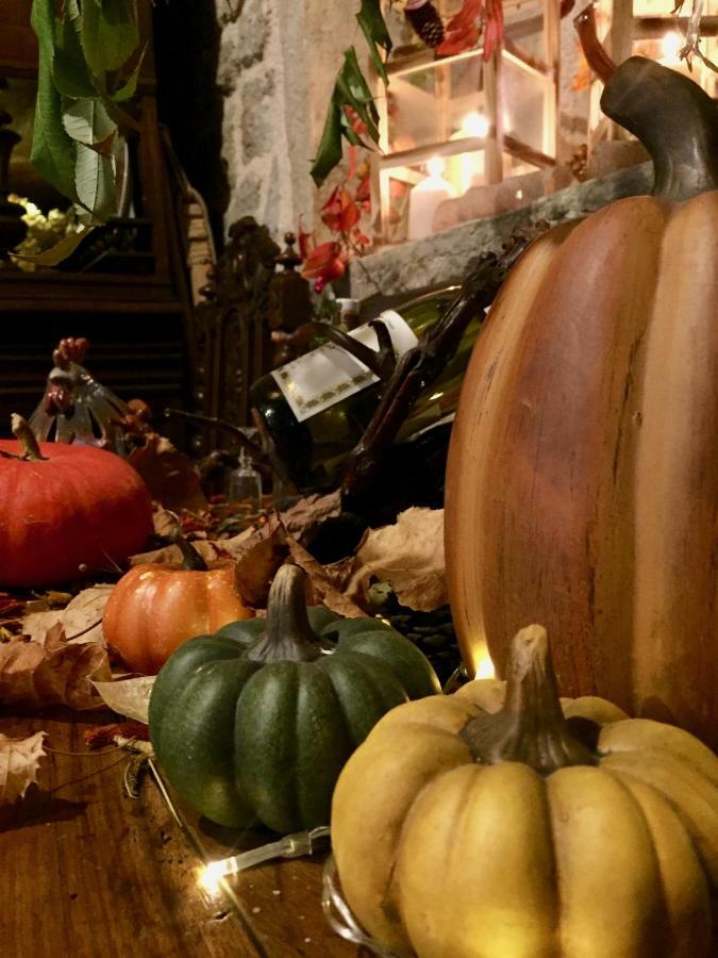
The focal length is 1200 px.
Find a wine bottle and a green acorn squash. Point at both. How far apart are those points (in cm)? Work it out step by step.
Wine bottle: pixel (349, 393), depth ≈ 70.4 cm
Green acorn squash: pixel (278, 708), depth ≈ 44.4 cm
Difference across the image ≈ 13.7 cm
Depth difference = 70.4 - 44.4 = 26.0 cm
Distance = √(difference across the image² + depth difference²) = √(13.7² + 26.0²) = 29.4 cm
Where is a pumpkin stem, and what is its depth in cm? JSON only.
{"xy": [528, 714], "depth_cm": 38.7}
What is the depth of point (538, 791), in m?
0.378
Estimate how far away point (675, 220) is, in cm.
44.7
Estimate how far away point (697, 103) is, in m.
0.454
